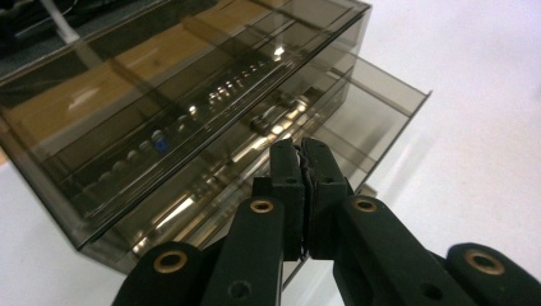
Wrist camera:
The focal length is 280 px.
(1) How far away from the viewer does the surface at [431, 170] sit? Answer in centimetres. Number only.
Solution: 24.8
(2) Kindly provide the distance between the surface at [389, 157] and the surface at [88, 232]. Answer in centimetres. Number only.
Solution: 23.5
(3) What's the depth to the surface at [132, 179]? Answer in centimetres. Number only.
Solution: 12.8
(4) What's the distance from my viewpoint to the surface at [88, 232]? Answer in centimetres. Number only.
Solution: 11.3
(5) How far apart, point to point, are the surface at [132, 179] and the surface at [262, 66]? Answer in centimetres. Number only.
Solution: 10.2
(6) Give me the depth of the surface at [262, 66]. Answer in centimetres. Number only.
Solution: 17.8
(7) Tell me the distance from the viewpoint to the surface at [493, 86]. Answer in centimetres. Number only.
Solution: 30.5
